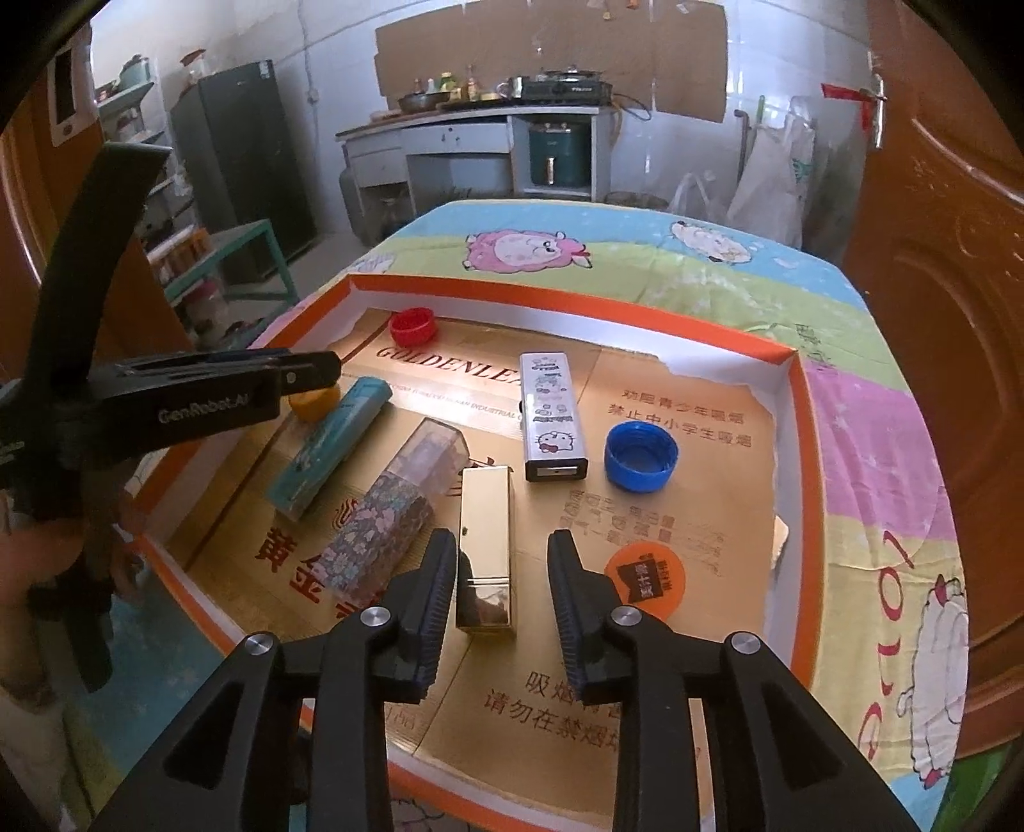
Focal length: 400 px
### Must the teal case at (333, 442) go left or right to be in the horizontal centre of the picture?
right

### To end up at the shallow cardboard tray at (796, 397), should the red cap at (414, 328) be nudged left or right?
right

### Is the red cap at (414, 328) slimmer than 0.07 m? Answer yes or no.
Yes.

